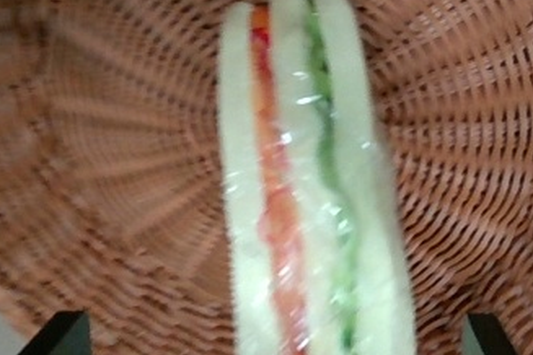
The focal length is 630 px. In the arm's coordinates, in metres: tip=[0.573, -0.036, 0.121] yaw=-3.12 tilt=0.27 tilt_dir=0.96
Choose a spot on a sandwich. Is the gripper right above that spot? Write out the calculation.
Sandwich: pixel (312, 256)
Where the gripper would land: (297, 274)
Offset right in the picture: about 0.003 m
Offset up in the picture: about 0.004 m
Picture right, in the arm's axes = (cos(yaw), sin(yaw)) = (cos(-3.12), sin(-3.12)) = (-1.000, -0.022)
Picture up, in the arm's axes = (-sin(yaw), cos(yaw)) = (0.022, -1.000)
Move = offset right * picture right + offset up * picture up = 0.003 * (-1.000, -0.022) + 0.004 * (0.022, -1.000) = (-0.003, -0.004) m
Goal = tip + move = (0.573, -0.036) + (-0.003, -0.004) = (0.570, -0.040) m
Length of the move = sqrt((-0.003)^2 + (-0.004)^2) = 0.005 m
Lined up (within 0.02 m)? 0.005 < 0.02, so yes
